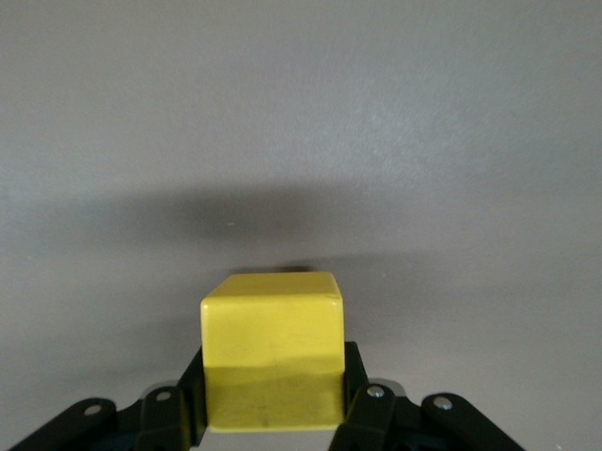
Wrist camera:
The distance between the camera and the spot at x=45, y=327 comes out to 19.2 cm.
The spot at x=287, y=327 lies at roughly 12.8 cm from the camera.
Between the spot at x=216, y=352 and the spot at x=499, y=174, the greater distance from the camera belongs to the spot at x=499, y=174.
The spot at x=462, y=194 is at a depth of 18.1 cm.
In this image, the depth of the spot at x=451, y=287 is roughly 18.7 cm.
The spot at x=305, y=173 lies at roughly 18.0 cm from the camera.
